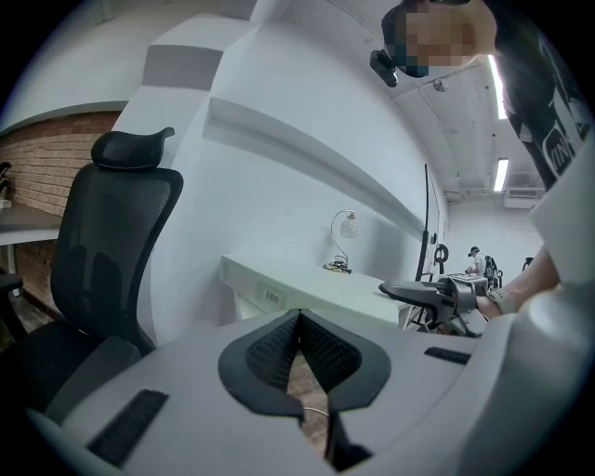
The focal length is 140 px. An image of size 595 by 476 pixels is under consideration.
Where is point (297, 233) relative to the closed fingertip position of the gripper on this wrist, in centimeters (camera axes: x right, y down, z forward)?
(-1.2, -7.8, 74.3)

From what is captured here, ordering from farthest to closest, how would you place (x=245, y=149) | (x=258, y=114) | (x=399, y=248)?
(x=399, y=248) > (x=245, y=149) > (x=258, y=114)

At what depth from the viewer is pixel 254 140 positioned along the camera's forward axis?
69.3cm

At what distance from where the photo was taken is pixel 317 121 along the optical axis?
70.9 cm

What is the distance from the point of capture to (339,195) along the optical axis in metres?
1.001

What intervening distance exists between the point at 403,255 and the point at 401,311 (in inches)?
55.07

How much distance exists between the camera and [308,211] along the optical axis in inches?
34.69

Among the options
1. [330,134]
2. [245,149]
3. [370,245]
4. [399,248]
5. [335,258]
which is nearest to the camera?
[245,149]

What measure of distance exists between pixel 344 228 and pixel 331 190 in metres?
0.303

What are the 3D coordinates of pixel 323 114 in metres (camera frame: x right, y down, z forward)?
(0.164, -0.795, 0.726)

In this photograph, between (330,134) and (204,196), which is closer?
(204,196)

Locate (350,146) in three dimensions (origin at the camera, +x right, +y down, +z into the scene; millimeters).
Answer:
(373, -642, 846)

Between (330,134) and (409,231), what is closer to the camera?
(330,134)

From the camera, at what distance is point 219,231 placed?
651 millimetres

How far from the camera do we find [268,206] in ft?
2.496

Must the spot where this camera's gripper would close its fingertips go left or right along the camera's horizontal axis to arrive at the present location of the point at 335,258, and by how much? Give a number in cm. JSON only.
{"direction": "right", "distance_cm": 26.8}

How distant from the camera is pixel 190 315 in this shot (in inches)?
22.84

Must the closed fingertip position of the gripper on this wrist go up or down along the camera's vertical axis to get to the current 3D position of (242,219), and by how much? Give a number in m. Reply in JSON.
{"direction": "up", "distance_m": 0.147}

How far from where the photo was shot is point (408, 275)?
1.769 metres

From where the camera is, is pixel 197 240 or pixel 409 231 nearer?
pixel 197 240

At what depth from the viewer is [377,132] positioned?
1031mm

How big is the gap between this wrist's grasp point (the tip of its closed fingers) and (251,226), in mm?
675

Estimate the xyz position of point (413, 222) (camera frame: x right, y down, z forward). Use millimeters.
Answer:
(1649, -218, 1667)

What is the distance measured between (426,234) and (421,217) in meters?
1.163

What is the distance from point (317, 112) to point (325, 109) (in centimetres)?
10.5

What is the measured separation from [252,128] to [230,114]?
0.149m

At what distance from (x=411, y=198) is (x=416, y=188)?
0.303 meters
